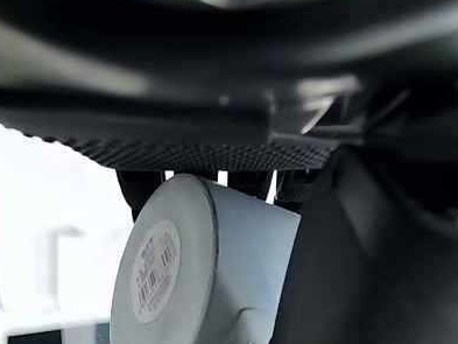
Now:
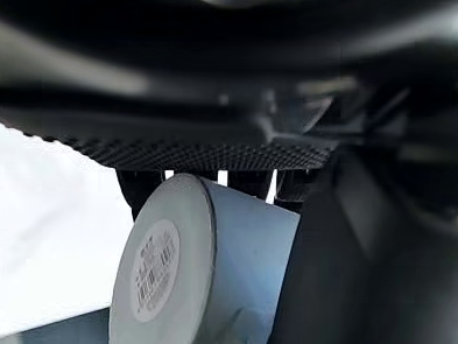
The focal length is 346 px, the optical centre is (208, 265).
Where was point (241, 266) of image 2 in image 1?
moved
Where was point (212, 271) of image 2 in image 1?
moved
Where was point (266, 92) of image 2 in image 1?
on the gripper
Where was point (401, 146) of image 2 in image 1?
on the gripper
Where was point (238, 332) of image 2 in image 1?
moved
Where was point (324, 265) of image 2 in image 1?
on the gripper
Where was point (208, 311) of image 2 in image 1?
moved
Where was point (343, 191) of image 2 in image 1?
on the gripper
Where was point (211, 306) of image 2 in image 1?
moved
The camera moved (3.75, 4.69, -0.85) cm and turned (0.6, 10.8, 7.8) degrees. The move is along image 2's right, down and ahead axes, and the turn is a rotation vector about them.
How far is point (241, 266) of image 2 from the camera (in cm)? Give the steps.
Match in image 1: it moved, so can't triangulate
Depth ≈ 8.8 cm
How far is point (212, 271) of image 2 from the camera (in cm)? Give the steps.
Match in image 1: it moved, so can't triangulate
Depth ≈ 8.4 cm
